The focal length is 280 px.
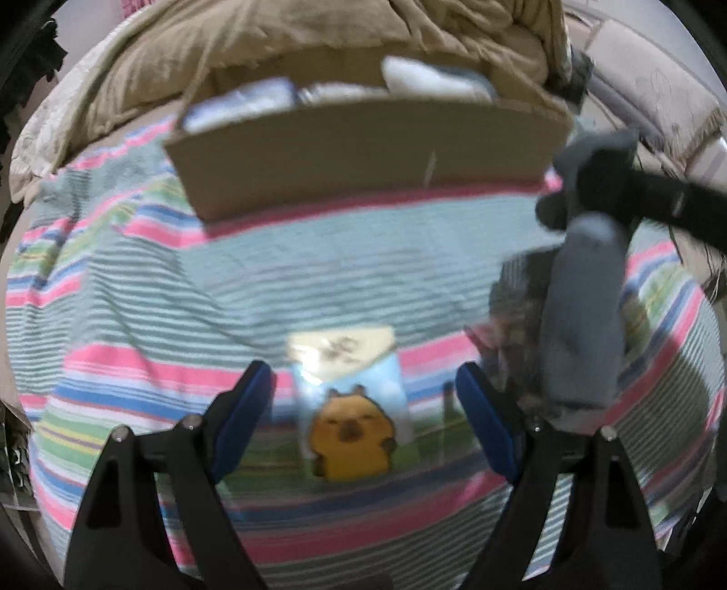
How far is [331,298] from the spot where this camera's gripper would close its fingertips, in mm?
35

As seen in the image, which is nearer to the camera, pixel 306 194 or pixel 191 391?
pixel 191 391

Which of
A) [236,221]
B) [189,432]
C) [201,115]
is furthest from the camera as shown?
[236,221]

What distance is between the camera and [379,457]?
3.62 inches

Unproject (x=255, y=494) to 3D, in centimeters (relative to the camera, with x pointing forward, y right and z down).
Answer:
(8.2, -4.1, 7.9)

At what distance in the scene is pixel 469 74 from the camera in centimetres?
17.9

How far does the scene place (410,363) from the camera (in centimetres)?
13.3

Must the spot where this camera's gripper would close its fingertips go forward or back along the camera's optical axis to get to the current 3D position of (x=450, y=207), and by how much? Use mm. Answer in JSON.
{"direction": "forward", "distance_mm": 30}

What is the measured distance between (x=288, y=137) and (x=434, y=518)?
18.6 centimetres

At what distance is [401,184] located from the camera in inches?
6.36

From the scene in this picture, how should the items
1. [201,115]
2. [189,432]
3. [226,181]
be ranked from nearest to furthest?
1. [189,432]
2. [201,115]
3. [226,181]

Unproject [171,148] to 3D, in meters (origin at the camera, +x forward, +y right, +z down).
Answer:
(0.093, -0.087, -0.066)

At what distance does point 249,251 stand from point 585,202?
0.155m

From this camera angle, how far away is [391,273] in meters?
0.137

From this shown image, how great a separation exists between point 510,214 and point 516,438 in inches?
5.76

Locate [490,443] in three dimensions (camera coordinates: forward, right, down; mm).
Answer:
(73, 41, 48)

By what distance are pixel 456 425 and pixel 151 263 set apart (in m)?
0.175

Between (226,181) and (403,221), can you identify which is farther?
(403,221)

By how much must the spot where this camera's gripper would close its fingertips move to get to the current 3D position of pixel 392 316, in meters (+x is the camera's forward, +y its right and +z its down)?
(0.003, 0.015, -0.024)

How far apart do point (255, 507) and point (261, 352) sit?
2.77 inches

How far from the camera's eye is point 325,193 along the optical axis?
0.155 meters

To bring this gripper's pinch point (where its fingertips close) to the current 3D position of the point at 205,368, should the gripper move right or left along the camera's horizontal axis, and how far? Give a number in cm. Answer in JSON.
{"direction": "left", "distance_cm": 7.0}

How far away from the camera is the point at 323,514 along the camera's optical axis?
8.6cm

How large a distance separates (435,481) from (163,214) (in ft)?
0.696

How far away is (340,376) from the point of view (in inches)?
4.09

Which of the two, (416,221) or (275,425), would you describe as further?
(416,221)

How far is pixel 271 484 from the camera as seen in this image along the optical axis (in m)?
0.089
